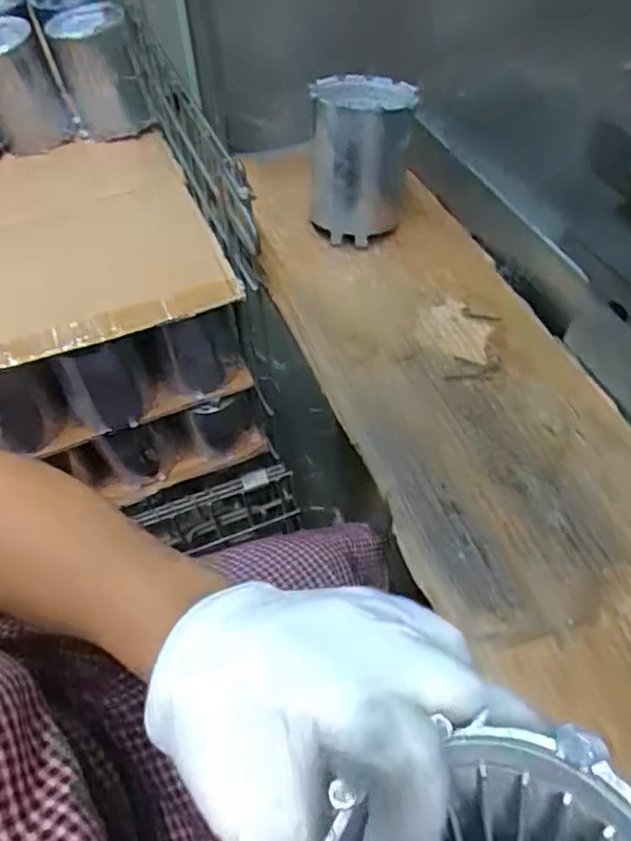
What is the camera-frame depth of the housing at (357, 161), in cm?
56.2
